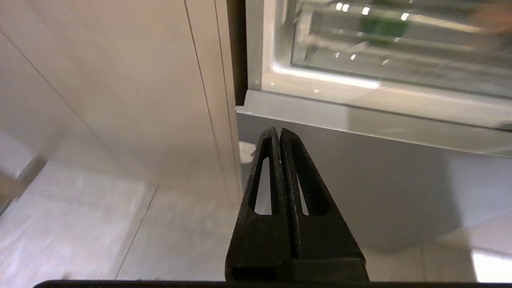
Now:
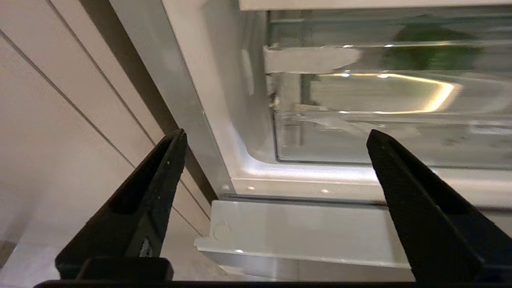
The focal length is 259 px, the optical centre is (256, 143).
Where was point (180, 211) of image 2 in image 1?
[216, 108]
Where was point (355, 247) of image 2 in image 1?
[328, 121]
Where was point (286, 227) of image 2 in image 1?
[290, 108]
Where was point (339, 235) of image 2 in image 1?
[320, 115]
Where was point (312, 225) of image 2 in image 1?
[305, 109]
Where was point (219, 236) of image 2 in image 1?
[249, 107]
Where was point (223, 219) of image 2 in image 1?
[252, 99]
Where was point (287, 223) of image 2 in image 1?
[290, 106]
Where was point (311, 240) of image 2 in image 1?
[304, 115]
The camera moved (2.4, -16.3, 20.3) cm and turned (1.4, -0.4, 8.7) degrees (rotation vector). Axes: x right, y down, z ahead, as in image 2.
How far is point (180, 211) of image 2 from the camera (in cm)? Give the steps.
Match in image 1: (216, 108)
Lens distortion: small
With the camera's turn undone = (216, 108) rotated by (-1.4, 0.4, -8.7) degrees = (214, 121)
Parallax in y = 121 − 211 = -90 px
Pixels from centre = 121 − 143 = -22 px
Depth = (focal length × move down − pixels from centre × move ahead) ÷ parallax = (259 × (-16.3) − (-22) × 20.3) ÷ (-90) = (-4221.7 − (-446.6)) ÷ (-90) = -3775.1 ÷ (-90) = 41.9 cm
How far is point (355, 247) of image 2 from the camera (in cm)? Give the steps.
Match in image 1: (328, 121)
Lens distortion: small
With the camera's turn undone = (328, 121) rotated by (-1.4, 0.4, -8.7) degrees = (326, 117)
Parallax in y = 117 − 247 = -130 px
Pixels from centre = 117 − 143 = -26 px
Depth = (focal length × move down − pixels from centre × move ahead) ÷ parallax = (259 × (-16.3) − (-26) × 20.3) ÷ (-130) = (-4221.7 − (-527.8)) ÷ (-130) = -3693.9 ÷ (-130) = 28.4 cm
